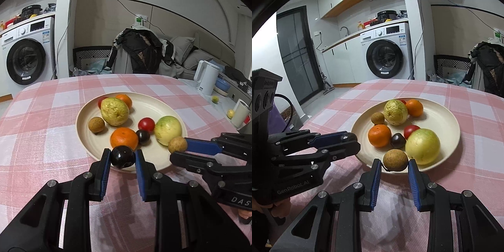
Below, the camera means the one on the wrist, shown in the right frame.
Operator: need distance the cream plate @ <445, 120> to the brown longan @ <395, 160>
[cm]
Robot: 15.0 centimeters
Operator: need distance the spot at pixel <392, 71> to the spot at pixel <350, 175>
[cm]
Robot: 120.0 centimeters
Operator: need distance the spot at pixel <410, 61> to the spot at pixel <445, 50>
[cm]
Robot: 61.8 centimeters
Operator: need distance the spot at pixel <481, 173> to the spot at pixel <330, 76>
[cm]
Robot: 252.4 centimeters
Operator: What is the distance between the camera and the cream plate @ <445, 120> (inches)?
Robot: 7.9 inches
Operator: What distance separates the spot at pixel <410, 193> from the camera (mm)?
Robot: 132 millimeters
